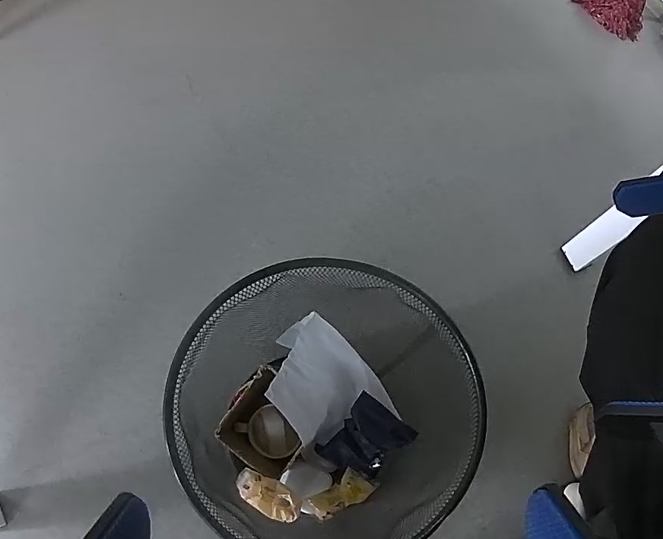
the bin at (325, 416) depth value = 17.7in
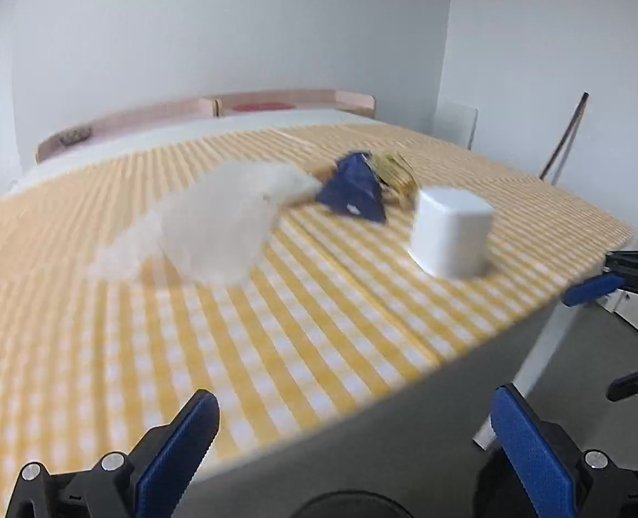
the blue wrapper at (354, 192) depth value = 13.9in
